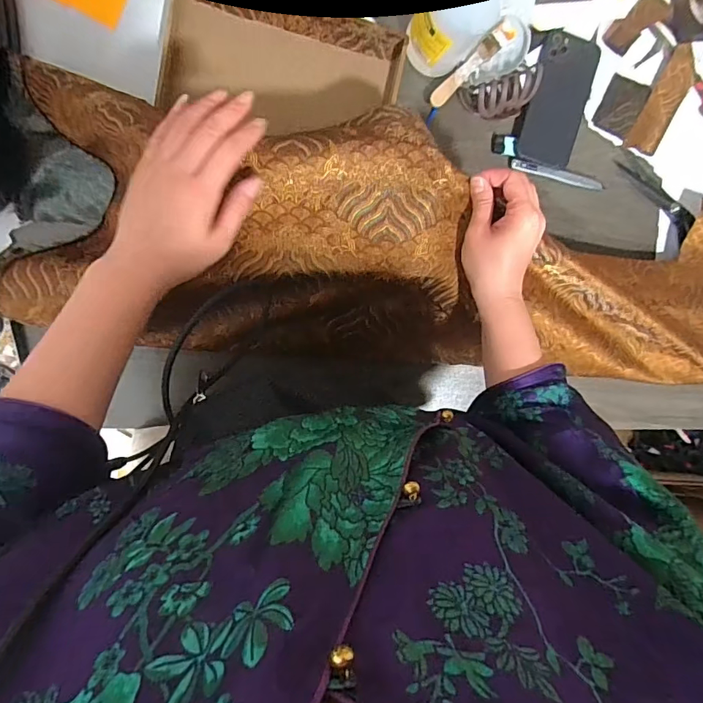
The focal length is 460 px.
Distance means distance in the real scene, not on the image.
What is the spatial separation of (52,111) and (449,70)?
1.500 ft

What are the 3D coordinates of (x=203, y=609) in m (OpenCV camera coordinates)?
(-0.060, 0.104, 0.186)

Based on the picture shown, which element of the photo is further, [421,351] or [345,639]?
[421,351]

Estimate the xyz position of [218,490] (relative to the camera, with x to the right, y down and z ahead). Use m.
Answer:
(-0.071, 0.075, 0.248)

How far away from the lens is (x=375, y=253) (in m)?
0.445

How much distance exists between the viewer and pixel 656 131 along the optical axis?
2.125 ft

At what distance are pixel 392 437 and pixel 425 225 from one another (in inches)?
9.42

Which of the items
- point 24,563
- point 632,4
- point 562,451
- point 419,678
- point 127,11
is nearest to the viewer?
point 419,678

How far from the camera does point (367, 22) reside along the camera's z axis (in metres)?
0.556

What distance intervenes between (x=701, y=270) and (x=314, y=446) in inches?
27.76

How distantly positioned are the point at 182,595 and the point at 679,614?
0.709 ft

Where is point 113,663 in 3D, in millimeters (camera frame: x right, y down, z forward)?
(-85, 112, 165)

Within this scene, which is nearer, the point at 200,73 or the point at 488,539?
the point at 488,539

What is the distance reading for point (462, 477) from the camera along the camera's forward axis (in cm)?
27.1

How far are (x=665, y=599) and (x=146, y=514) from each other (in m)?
0.252

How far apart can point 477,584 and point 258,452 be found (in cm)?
14.3

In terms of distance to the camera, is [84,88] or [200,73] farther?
[200,73]

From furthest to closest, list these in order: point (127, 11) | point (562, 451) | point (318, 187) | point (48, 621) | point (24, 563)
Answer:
point (127, 11), point (318, 187), point (562, 451), point (24, 563), point (48, 621)

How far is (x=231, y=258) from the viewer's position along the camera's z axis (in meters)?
0.420

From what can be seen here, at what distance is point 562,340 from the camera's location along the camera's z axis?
577 mm

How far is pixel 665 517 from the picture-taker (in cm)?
33.4

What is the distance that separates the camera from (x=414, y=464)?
0.271 metres

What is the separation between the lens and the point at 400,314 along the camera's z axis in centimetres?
50.4
